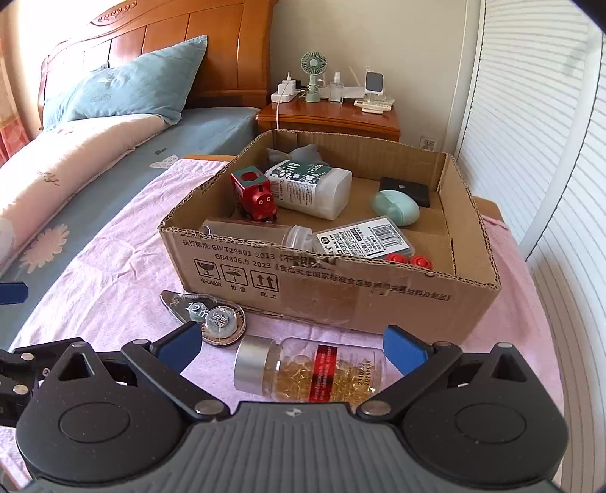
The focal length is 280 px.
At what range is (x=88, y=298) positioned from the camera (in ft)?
0.804

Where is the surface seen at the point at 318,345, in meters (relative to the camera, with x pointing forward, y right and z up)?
(0.171, 0.015, -0.053)

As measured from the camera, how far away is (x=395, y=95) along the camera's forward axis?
1.018m

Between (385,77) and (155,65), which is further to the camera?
(385,77)

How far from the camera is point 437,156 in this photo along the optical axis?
1.065ft

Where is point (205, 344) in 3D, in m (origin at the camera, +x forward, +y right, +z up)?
(0.214, -0.073, -0.068)

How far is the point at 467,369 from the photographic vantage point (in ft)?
0.244

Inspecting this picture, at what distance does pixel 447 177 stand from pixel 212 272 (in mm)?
309

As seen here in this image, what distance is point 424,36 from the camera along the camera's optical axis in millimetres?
791

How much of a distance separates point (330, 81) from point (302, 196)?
96.6 centimetres

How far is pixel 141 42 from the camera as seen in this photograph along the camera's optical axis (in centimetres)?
87.7

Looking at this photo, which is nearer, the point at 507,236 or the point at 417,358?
the point at 417,358

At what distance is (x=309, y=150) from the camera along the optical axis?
0.346 metres

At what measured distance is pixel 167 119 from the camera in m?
0.819

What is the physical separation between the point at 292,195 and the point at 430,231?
0.157m

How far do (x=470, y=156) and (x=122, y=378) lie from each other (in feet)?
4.041

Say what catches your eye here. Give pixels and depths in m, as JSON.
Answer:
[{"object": "cardboard box", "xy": [341, 300], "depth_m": 0.194}, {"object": "capsule bottle", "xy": [311, 374], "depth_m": 0.156}, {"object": "correction tape", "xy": [212, 317], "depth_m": 0.221}]

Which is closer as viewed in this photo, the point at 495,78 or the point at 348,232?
the point at 348,232
